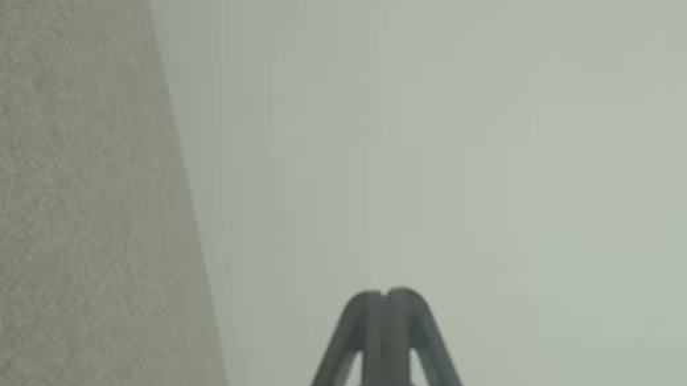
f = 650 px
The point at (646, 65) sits 56.6 centimeters from the camera.
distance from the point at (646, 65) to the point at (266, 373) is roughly 53.0 centimeters
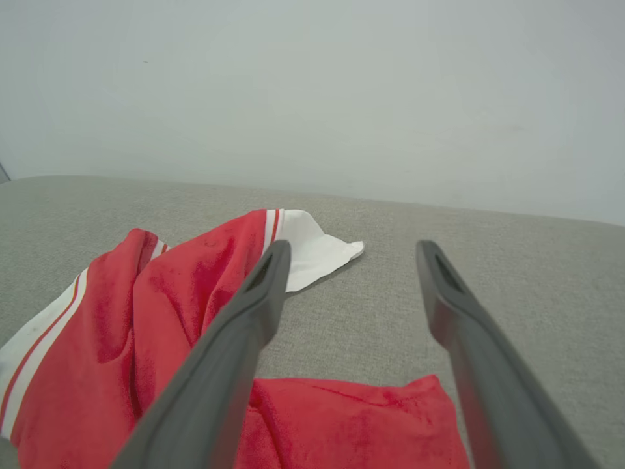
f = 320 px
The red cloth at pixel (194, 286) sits 26.0 centimeters from the camera.
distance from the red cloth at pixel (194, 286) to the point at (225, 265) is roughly 3.1 centimeters
